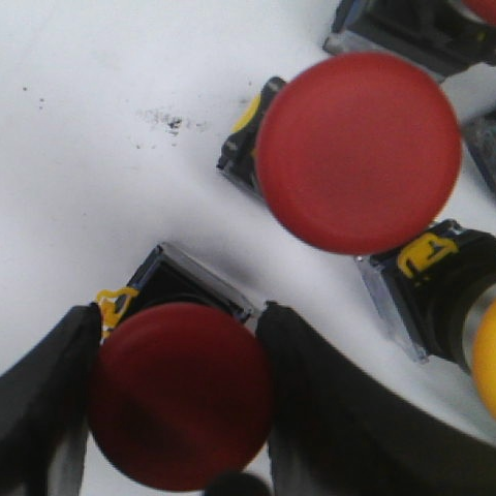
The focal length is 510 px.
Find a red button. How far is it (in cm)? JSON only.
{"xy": [358, 149], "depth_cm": 9.6}
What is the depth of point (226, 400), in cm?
9.9
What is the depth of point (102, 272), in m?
0.175
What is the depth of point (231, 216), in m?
0.173
